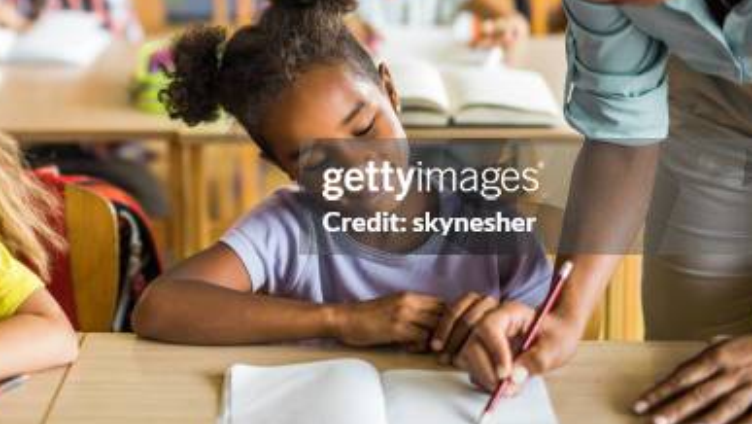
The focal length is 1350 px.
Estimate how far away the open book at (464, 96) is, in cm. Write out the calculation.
Edges: (396, 90), (553, 94)
Real span ~ 27.1 cm
Span in pixels = sqrt((553 - 396)**2 + (94 - 90)**2) = 157 px
Distance = focal length * real span / span in pixels = 1350 * 27.1 / 157 = 233.0 cm
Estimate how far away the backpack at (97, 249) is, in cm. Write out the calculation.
Edges: (90, 177), (111, 331)
Real span ~ 21.4 cm
Span in pixels = sqrt((111 - 90)**2 + (331 - 177)**2) = 155 px
Distance = focal length * real span / span in pixels = 1350 * 21.4 / 155 = 186.4 cm
